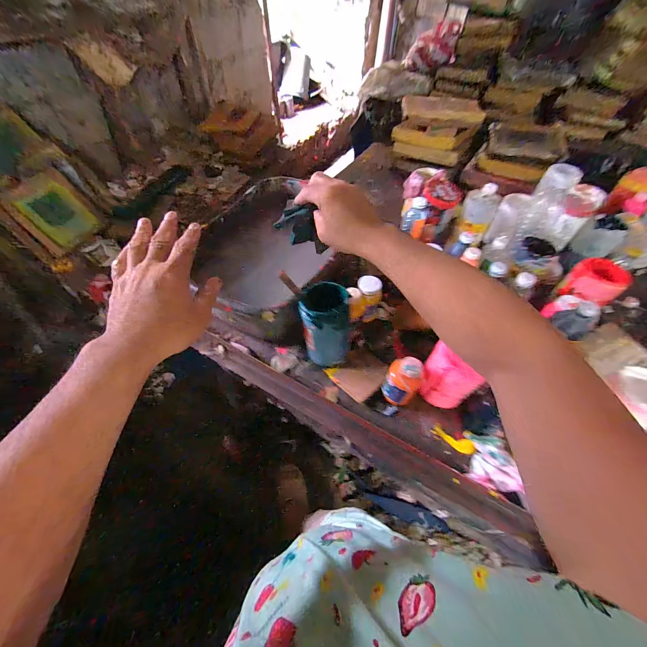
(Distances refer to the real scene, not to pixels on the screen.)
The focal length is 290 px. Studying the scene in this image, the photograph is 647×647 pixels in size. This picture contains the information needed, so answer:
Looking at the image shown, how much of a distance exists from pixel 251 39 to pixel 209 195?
151.9cm

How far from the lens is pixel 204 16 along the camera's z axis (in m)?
1.736

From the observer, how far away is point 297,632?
28.6cm

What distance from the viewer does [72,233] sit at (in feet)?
4.033

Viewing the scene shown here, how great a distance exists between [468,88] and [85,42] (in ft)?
5.859

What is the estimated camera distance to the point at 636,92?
122.1cm

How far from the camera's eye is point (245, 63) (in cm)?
208.9

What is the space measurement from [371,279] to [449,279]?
30.5 cm

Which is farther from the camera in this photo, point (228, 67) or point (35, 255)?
point (228, 67)

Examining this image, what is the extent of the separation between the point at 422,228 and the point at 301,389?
523 millimetres

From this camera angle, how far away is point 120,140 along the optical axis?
141.9 cm

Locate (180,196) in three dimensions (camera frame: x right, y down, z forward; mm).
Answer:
(-699, -621, 1395)

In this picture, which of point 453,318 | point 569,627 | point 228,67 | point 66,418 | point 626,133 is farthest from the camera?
point 228,67

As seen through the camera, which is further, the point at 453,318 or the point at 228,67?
the point at 228,67

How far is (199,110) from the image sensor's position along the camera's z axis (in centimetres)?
173.8

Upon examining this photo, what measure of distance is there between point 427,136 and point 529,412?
1.192 m

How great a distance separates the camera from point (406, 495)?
743 mm

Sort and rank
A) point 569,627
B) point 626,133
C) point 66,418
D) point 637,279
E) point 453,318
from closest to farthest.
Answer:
point 569,627 < point 66,418 < point 453,318 < point 637,279 < point 626,133

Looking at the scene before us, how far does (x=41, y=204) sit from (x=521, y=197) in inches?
69.07

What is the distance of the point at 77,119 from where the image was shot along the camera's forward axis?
4.739 feet

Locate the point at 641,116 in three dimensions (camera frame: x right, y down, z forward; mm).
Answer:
(1421, -923, 1275)

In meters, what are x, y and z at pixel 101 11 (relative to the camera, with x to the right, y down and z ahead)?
(-1.014, -1.427, 1.308)

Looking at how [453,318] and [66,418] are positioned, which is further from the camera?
[453,318]
